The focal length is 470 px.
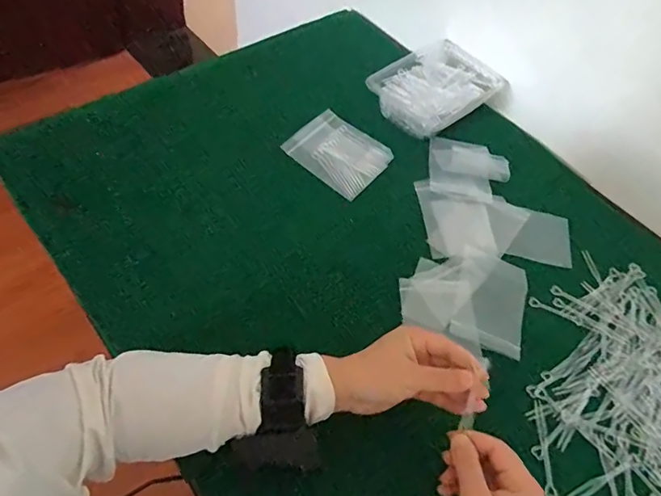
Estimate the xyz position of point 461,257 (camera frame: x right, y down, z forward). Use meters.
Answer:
(0.152, 0.011, 0.549)

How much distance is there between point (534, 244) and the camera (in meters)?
0.570

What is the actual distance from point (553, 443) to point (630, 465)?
0.070m

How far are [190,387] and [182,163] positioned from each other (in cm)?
27.7

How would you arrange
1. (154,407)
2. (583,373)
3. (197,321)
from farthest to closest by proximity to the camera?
(197,321)
(583,373)
(154,407)

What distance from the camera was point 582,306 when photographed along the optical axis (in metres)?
0.536

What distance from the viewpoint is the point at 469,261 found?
545 mm

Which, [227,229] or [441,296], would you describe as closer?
[441,296]

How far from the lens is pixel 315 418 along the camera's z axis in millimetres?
400

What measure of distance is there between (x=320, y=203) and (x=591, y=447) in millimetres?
383

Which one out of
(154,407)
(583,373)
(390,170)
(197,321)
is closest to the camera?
(154,407)

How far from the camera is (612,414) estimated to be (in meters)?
0.465

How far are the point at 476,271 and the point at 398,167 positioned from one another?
0.175m

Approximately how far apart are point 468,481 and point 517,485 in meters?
0.037

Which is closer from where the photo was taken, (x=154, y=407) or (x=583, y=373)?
(x=154, y=407)

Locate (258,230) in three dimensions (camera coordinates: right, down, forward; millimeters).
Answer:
(-87, -21, 573)

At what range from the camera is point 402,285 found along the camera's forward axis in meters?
0.514

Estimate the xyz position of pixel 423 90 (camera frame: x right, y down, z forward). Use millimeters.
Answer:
(131, -220, 663)

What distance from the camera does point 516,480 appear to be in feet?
1.209

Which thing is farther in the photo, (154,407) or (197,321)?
(197,321)

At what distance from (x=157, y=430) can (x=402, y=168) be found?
1.380 feet

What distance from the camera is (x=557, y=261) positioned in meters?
0.565

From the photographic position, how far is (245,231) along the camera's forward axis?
1.871 feet
